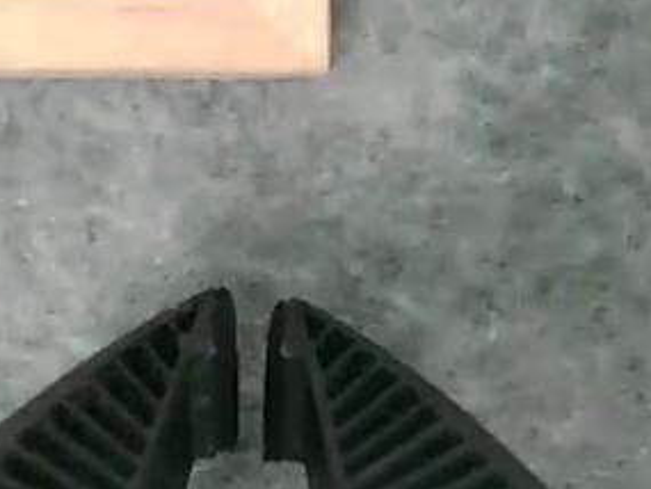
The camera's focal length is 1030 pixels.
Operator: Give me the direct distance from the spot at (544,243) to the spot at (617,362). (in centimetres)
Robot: ~1.8 cm
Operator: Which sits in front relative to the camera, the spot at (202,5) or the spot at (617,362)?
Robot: The spot at (202,5)
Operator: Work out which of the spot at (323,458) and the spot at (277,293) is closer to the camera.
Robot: The spot at (323,458)
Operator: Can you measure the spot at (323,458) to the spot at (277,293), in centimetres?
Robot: ~2.9 cm
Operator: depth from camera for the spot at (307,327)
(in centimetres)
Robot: ~12.2 cm
